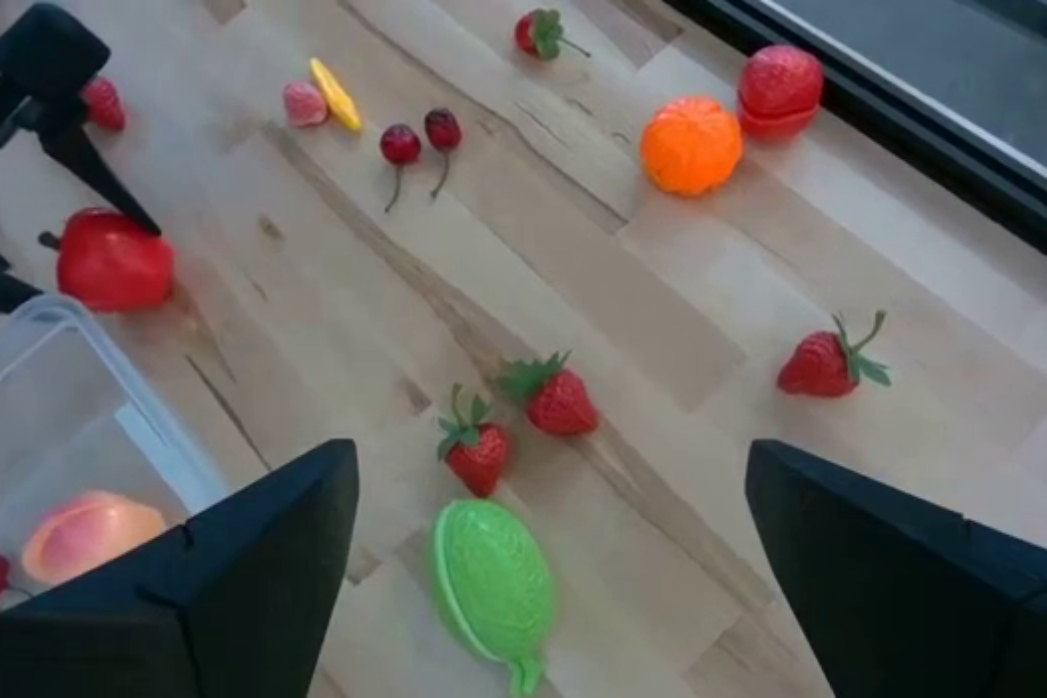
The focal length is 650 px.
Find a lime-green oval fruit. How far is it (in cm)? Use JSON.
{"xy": [493, 577], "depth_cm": 26.7}
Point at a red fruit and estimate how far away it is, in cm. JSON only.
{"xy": [824, 367], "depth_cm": 29.3}
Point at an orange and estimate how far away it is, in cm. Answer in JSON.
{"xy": [693, 138], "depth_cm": 33.0}
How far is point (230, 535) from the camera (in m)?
0.070
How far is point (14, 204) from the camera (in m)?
0.426
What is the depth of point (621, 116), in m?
0.380
